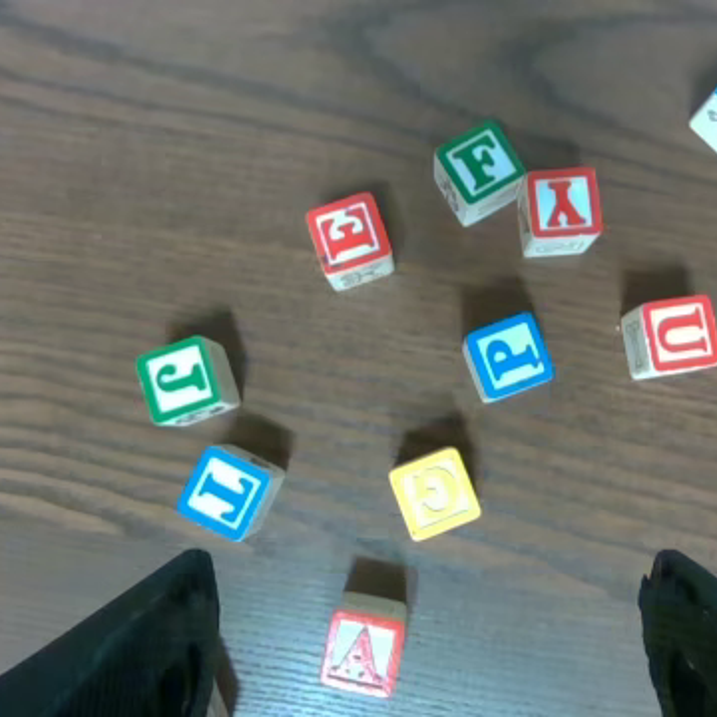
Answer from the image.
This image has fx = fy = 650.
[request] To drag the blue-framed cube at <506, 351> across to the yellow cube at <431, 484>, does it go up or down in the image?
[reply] down
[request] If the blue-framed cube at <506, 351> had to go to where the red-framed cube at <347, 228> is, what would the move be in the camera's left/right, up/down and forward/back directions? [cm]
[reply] left: 6.7, then up: 5.3, then forward: 0.6
